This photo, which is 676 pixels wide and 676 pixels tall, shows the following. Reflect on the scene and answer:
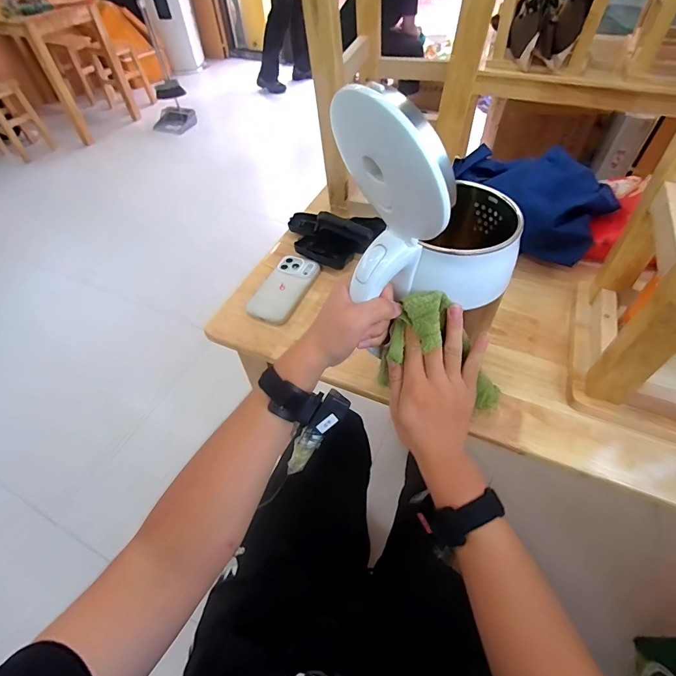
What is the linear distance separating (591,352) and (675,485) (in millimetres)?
177

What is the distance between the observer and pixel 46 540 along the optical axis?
6.407ft

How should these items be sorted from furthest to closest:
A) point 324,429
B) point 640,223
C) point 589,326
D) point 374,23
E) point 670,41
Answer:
point 670,41
point 374,23
point 589,326
point 640,223
point 324,429

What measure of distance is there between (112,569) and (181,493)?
82 millimetres

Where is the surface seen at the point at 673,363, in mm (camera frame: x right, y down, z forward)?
(440, 33, 493)

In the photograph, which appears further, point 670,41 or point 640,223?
point 670,41

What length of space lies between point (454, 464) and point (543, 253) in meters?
0.409

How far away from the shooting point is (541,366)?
536 mm

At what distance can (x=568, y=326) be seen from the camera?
56.3cm

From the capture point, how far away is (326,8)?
0.494 m

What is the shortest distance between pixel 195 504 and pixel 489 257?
0.385 meters

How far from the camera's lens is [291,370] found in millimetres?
393

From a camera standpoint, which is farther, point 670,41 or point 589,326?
point 670,41

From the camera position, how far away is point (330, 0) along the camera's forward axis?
19.22 inches

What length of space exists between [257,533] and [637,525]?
106.7 centimetres

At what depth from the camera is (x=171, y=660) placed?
19.92 inches

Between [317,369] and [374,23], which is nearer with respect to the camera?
[317,369]

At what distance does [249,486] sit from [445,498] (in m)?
0.202

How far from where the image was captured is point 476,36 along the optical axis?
0.474 metres

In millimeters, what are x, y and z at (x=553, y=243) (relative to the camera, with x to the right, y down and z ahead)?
(350, -153, 603)

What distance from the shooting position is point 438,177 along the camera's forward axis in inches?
9.51

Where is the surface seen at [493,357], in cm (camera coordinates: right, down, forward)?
(22.9, 2.9, 55.1)

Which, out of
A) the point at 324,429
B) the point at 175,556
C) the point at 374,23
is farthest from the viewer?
the point at 374,23
